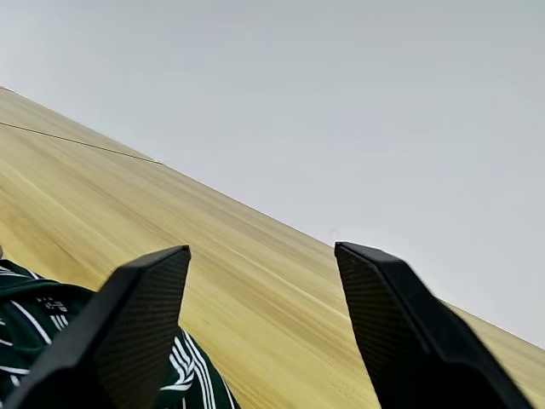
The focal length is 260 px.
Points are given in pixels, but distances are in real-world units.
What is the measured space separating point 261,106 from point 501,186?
561 mm

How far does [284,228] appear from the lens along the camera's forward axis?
0.647m

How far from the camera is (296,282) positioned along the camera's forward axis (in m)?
0.416

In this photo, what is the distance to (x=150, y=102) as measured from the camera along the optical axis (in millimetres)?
792

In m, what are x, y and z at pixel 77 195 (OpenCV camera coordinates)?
(-0.306, -0.038, 0.406)

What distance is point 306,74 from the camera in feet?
2.056

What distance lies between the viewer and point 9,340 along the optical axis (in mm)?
148

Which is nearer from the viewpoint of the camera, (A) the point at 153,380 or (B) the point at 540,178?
(A) the point at 153,380

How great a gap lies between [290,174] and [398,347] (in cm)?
64.4

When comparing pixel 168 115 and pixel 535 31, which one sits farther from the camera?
pixel 168 115

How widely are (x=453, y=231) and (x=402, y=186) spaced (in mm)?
141

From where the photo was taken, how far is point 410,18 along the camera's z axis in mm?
545

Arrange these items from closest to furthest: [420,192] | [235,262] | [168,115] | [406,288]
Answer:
1. [406,288]
2. [235,262]
3. [420,192]
4. [168,115]

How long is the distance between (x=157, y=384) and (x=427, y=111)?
0.653 meters

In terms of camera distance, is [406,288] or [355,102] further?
[355,102]

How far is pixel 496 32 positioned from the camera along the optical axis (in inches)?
19.45

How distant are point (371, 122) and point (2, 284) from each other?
25.19 inches

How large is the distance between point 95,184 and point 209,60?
1.525 feet

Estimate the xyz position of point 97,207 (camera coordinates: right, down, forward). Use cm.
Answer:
(-26.6, -1.9, 39.4)

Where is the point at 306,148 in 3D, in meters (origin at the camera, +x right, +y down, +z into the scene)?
(0.087, -0.181, 0.659)

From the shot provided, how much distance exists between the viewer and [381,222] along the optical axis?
0.612 meters

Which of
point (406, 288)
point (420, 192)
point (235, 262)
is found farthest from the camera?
point (420, 192)

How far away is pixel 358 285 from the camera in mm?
81
